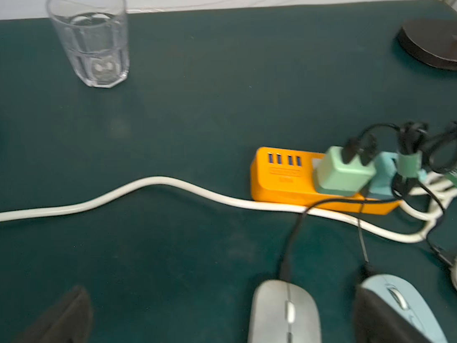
the silver mouse offset left or right = 5.1 centimetres to the right
